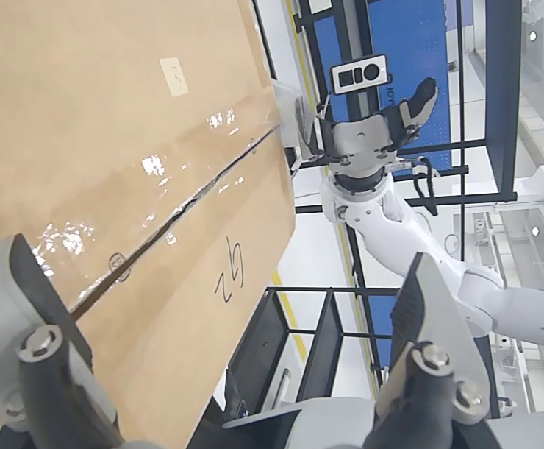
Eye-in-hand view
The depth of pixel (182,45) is 209 millimeters.
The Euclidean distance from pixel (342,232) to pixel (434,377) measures 3609 millimeters.
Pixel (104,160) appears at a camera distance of 153 millimeters.
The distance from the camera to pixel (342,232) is 3623 millimeters.
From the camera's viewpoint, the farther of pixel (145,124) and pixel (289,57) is pixel (289,57).
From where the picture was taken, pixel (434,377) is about 78 millimeters away.
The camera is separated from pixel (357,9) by 1033 millimeters.
